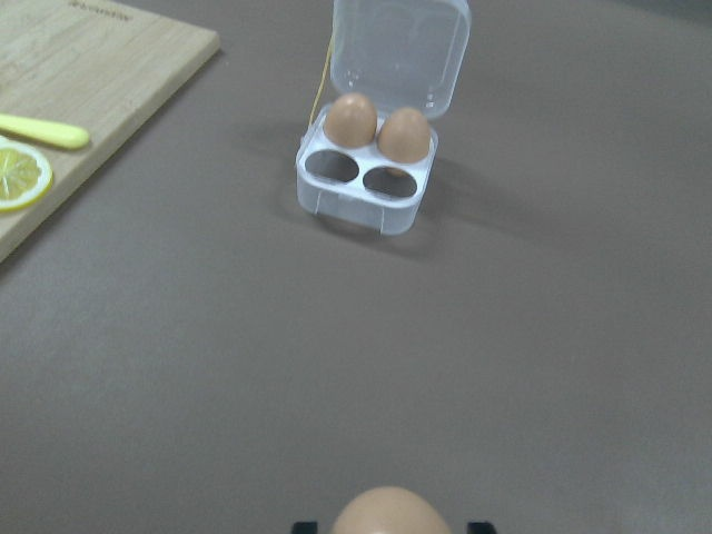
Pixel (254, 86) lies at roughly 51 cm from the camera.
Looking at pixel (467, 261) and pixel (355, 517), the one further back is pixel (467, 261).
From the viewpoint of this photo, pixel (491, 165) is 48 cm away.
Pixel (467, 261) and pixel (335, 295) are 11 cm apart.
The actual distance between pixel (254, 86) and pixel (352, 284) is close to 25 cm.
